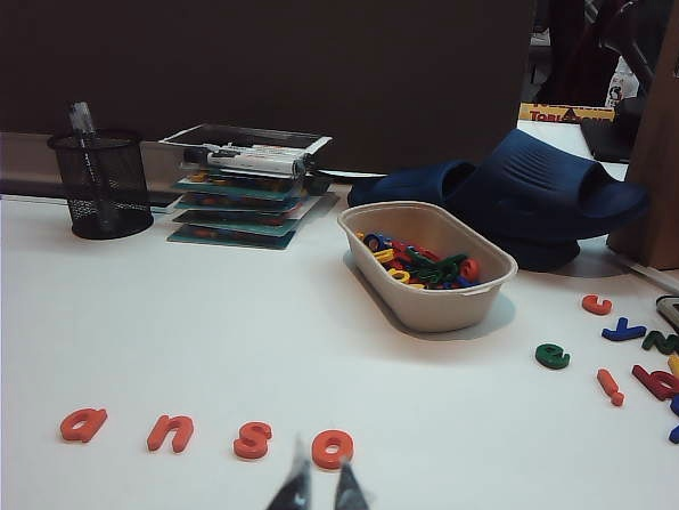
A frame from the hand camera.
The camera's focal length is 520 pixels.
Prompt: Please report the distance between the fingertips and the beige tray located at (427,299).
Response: 11.5 in

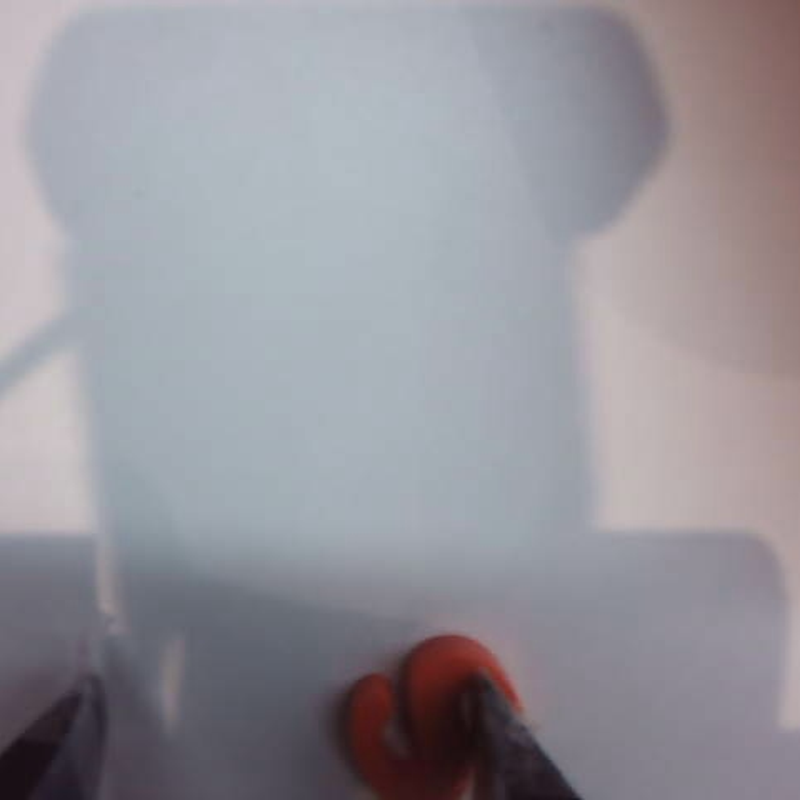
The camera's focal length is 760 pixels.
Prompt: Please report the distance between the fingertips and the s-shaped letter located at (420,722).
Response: 0.8 in

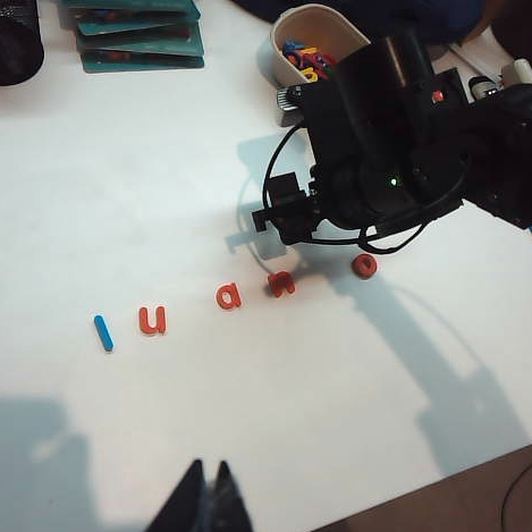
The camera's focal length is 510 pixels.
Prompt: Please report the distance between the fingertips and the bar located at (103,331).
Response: 14.2 in

